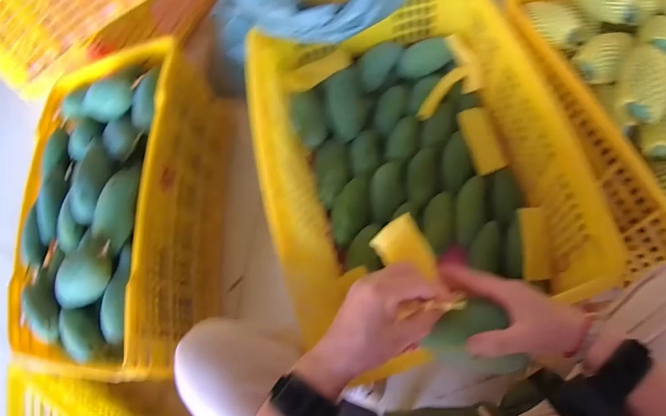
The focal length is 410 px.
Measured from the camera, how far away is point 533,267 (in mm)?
648

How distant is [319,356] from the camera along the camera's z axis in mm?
319

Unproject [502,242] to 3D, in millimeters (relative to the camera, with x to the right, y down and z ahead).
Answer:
(298, 63, 685)

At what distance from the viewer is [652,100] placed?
427 millimetres

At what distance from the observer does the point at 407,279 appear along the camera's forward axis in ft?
1.072

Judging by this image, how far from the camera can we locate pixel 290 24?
58.1 centimetres

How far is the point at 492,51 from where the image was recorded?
2.143ft

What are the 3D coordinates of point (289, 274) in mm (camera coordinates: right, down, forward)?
(-60, 86, 546)

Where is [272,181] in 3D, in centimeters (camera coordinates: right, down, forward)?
(-8.5, -3.5, 56.9)

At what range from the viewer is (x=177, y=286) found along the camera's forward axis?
0.717m

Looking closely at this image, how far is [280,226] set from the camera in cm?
54.8

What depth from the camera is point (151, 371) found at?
574 millimetres
